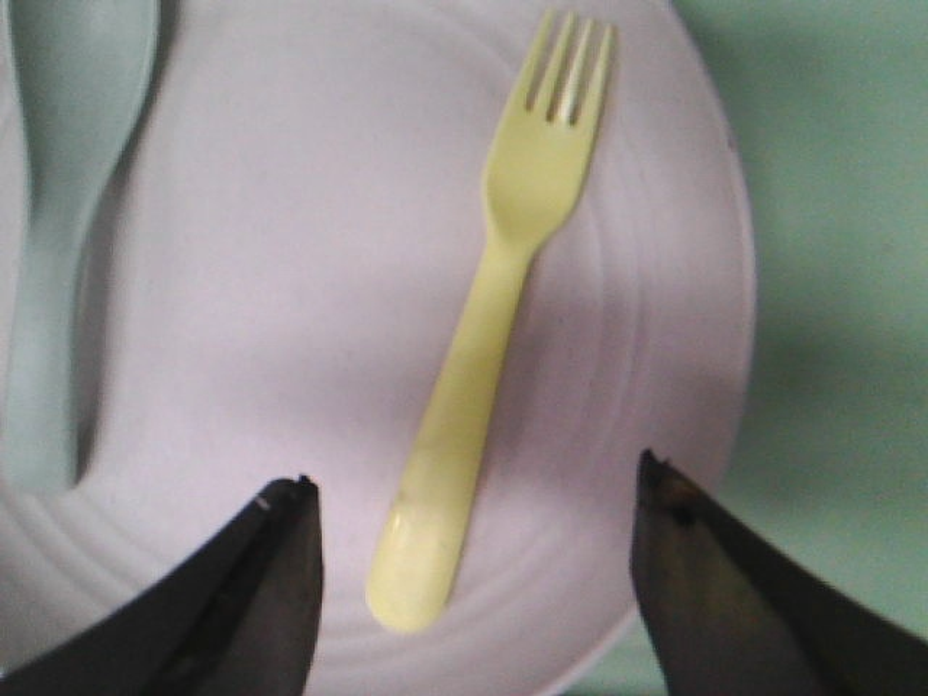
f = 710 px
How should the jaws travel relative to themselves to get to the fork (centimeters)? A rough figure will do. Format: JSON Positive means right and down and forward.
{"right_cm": 2, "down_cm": -5, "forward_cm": 9}
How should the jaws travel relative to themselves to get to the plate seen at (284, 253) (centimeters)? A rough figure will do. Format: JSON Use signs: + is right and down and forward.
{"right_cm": -5, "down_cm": -2, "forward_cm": 9}
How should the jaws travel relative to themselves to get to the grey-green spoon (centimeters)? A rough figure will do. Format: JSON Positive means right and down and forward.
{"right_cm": -10, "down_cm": -7, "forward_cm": 10}
